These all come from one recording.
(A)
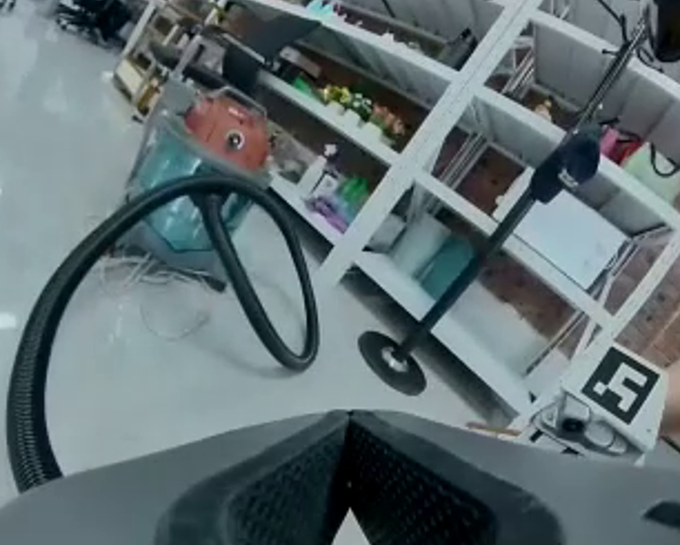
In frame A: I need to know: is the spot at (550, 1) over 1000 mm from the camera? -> yes
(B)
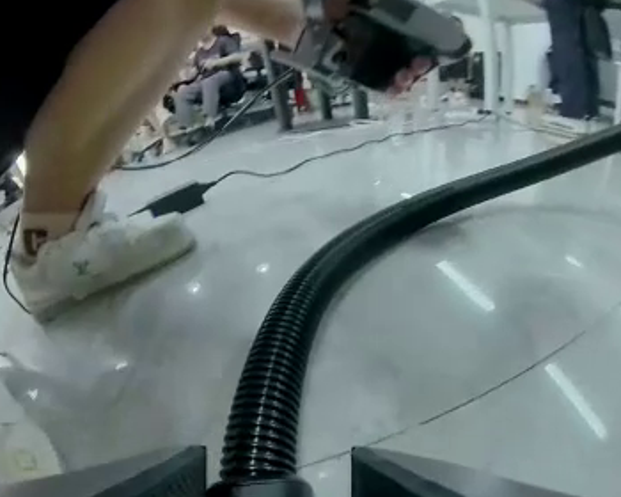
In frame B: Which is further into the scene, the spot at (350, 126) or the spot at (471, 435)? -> the spot at (350, 126)
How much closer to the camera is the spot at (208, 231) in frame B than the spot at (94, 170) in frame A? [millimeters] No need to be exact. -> 570 mm
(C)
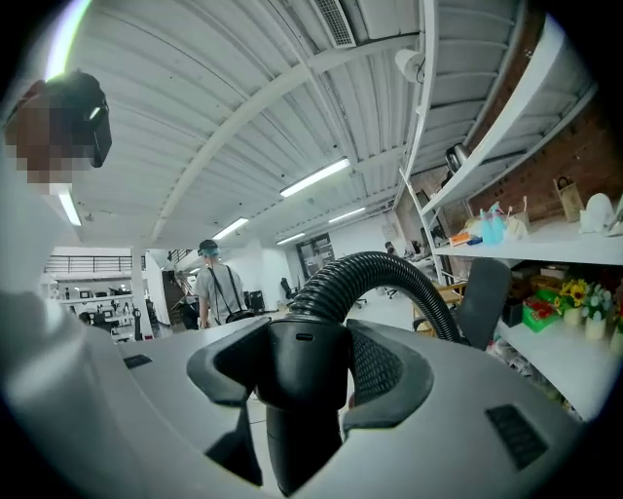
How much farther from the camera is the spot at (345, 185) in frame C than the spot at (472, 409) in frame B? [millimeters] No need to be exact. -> 3333 mm
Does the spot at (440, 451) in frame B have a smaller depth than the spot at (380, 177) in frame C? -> yes
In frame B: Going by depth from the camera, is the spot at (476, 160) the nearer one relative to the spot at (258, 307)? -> no
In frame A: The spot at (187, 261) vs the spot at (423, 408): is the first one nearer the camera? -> yes
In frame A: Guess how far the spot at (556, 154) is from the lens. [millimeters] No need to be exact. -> 841 mm
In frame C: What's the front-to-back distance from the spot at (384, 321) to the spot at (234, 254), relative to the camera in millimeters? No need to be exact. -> 3443 mm
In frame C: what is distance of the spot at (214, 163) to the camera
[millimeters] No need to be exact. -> 1756 mm
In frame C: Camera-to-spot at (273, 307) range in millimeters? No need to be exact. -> 5037 mm
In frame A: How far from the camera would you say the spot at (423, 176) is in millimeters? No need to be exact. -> 1304 mm
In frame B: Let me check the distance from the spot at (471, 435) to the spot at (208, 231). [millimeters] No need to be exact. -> 410 mm
